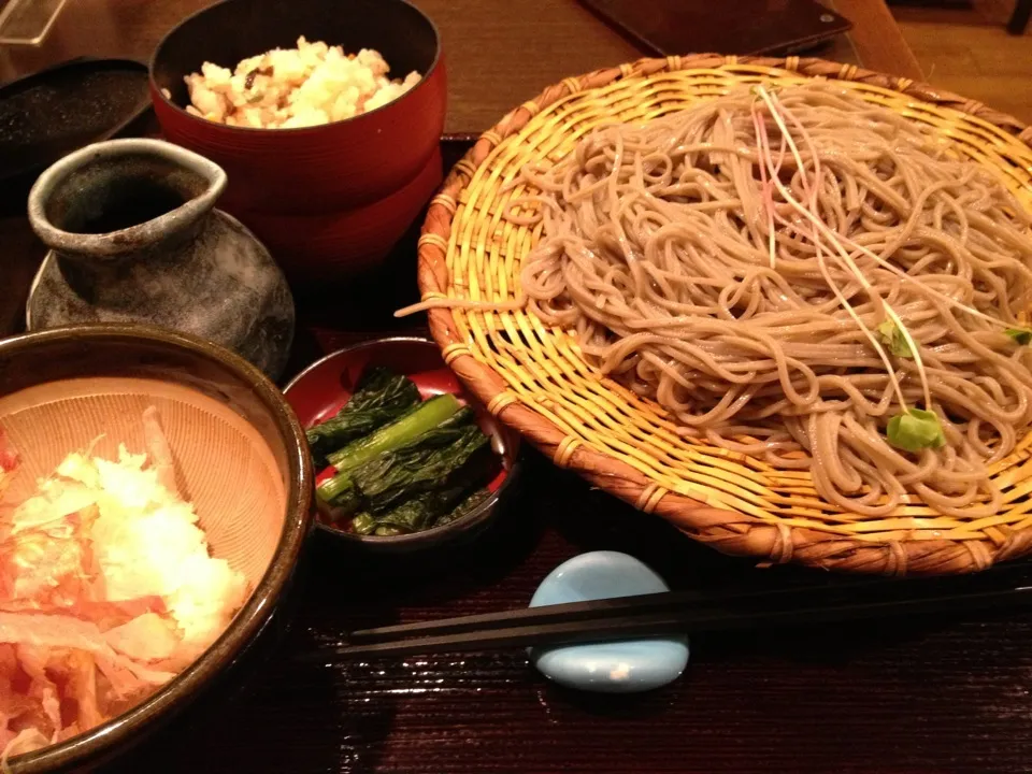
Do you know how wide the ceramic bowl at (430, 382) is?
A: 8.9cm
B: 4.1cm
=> A
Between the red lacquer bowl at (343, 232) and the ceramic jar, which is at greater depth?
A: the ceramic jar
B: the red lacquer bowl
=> B
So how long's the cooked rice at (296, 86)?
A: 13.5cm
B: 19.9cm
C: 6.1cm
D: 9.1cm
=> D
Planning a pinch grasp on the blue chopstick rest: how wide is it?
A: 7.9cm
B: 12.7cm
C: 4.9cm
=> C
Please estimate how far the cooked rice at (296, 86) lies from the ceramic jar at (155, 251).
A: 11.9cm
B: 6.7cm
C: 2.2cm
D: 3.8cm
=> A
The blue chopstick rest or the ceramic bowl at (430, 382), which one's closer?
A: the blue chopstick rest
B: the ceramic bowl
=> A
